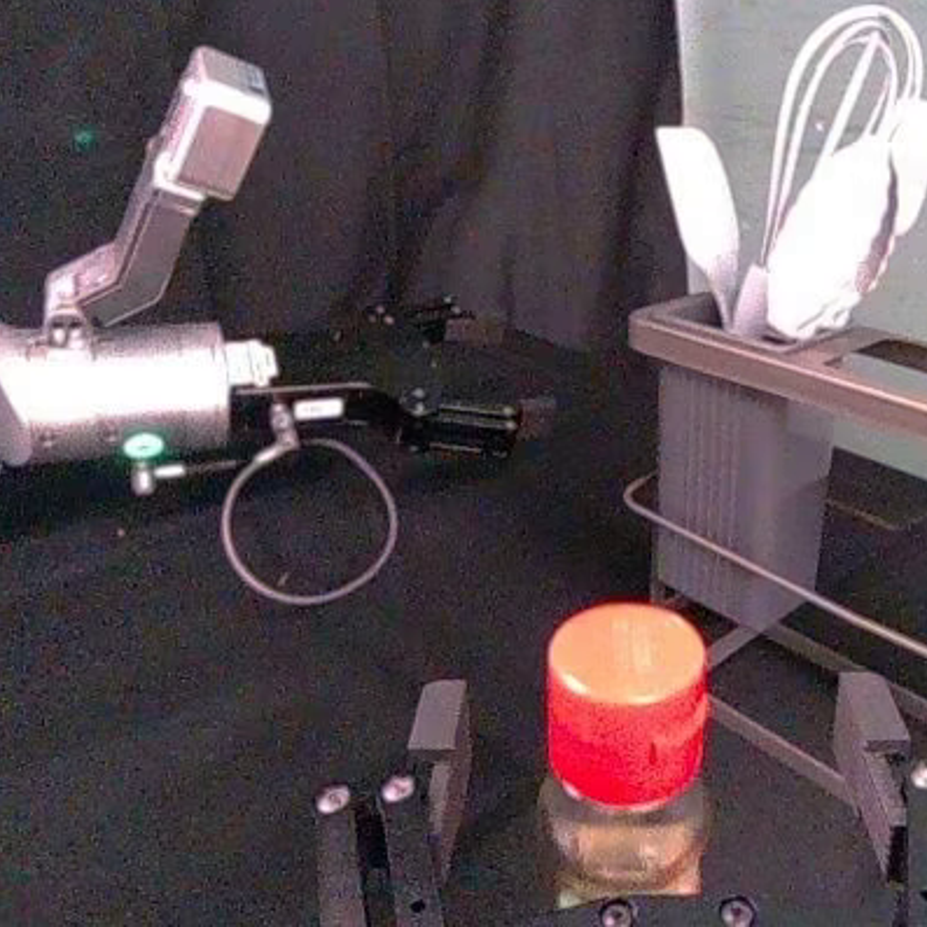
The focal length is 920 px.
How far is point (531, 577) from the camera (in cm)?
47.6
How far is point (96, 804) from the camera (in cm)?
35.3
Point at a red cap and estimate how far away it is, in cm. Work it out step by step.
Pixel: (629, 706)
Edge pixels: (626, 603), (626, 804)
Apparent size = 804 - 603 = 201 px
Real size ≈ 3.7 cm
Distance = focal length · real size / apparent size = 920 · 3.7 / 201 = 16.9 cm
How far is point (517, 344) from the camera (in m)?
0.792
